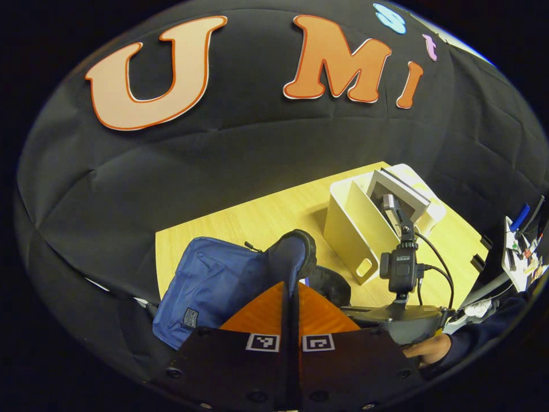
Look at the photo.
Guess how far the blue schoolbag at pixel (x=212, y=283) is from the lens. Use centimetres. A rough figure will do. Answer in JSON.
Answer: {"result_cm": 33}
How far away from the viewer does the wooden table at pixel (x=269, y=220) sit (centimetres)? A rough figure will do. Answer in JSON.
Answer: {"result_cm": 59}
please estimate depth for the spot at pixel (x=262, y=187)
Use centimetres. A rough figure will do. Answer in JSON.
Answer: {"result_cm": 63}
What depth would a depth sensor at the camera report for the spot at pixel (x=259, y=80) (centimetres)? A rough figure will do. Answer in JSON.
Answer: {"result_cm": 31}
